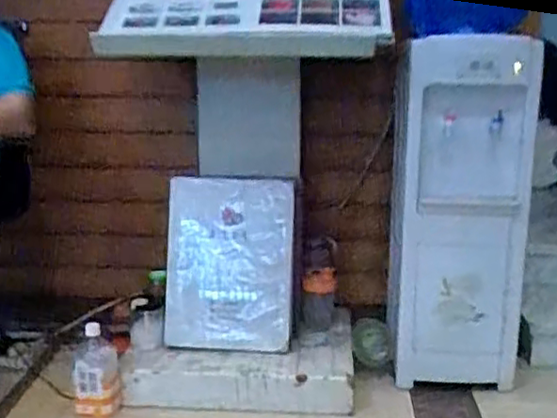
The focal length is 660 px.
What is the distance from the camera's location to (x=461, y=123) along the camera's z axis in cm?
163.5

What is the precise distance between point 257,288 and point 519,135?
759 mm

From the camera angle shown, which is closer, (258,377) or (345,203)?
(258,377)

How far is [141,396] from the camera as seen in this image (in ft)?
4.956

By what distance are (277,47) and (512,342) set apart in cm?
92.2

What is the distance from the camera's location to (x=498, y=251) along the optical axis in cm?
163.8

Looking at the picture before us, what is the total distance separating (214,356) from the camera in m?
1.608

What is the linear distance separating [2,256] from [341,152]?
1.044 m

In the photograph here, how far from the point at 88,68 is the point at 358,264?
1.017 m

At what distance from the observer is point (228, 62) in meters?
1.428

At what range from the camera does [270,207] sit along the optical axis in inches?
67.82

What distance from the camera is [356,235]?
2073mm

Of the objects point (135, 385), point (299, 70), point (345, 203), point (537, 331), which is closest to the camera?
point (135, 385)

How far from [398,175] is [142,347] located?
81.7 cm

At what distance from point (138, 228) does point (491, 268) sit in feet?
3.142

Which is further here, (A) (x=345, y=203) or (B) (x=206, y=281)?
(A) (x=345, y=203)

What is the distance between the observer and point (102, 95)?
5.451 feet

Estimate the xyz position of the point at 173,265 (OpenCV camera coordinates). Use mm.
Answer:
(-268, 145, 1694)

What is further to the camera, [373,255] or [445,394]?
[373,255]

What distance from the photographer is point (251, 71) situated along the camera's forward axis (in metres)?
1.524

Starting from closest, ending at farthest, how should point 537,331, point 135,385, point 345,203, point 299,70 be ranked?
point 135,385 < point 299,70 < point 537,331 < point 345,203

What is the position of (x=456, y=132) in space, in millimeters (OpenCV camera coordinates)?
(443, -191, 1642)

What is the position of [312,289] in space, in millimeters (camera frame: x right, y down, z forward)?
(92, 215, 1765)
